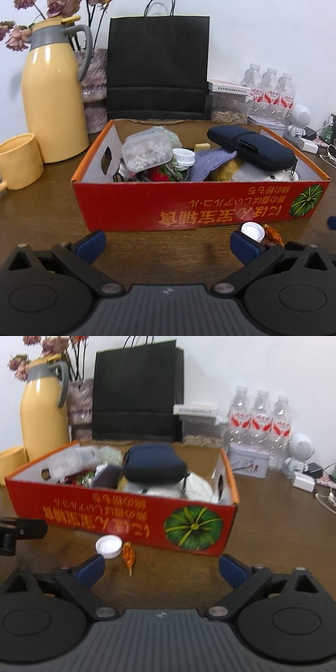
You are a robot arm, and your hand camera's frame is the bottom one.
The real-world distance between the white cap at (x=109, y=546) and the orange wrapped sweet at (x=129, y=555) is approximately 3cm.
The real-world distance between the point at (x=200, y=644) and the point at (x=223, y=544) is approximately 16cm.
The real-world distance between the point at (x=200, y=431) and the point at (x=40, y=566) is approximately 43cm.
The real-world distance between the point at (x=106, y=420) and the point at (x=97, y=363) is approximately 18cm.
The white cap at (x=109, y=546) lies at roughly 20cm from the camera.
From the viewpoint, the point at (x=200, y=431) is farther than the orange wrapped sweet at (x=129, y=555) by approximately 25cm.
